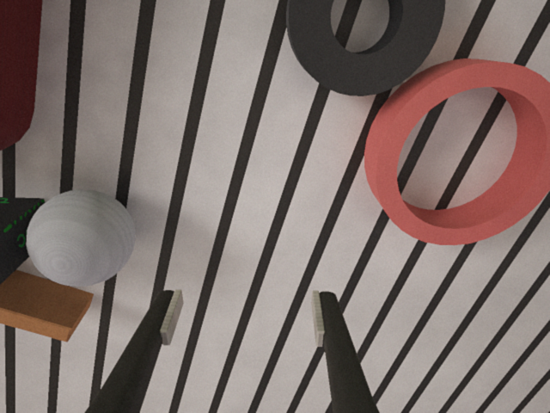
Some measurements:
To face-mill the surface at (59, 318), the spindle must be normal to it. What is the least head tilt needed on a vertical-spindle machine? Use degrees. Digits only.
90
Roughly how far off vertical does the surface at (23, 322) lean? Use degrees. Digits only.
90
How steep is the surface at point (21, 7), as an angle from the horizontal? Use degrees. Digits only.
90
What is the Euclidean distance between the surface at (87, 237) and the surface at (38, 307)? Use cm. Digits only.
8.1
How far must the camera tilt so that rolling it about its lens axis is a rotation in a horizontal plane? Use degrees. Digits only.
26
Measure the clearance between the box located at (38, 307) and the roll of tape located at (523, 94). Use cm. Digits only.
19.2
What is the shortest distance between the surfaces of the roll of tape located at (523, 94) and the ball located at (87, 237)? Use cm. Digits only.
13.3
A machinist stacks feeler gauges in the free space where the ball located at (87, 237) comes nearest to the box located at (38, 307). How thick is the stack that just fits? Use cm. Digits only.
3.4
